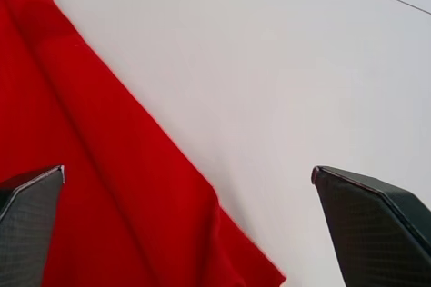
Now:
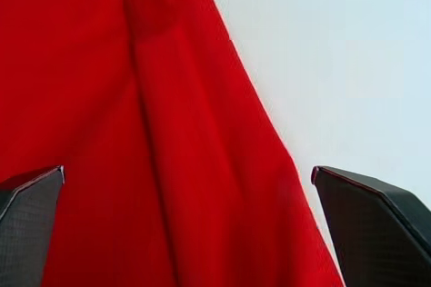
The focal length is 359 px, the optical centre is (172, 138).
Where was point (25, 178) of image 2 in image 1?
on the gripper
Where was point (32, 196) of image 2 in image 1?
on the gripper
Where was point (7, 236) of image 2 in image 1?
on the gripper
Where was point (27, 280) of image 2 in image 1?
on the gripper
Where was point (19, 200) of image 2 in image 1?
on the gripper
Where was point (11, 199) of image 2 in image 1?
on the gripper
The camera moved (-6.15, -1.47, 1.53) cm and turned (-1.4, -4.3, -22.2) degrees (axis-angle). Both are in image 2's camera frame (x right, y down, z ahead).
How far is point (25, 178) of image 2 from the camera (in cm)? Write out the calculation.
In image 1: it moves with the camera, so can't triangulate
Estimated depth ≈ 8.7 cm
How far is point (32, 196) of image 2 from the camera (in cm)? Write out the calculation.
In image 1: it moves with the camera, so can't triangulate
Estimated depth ≈ 7.8 cm
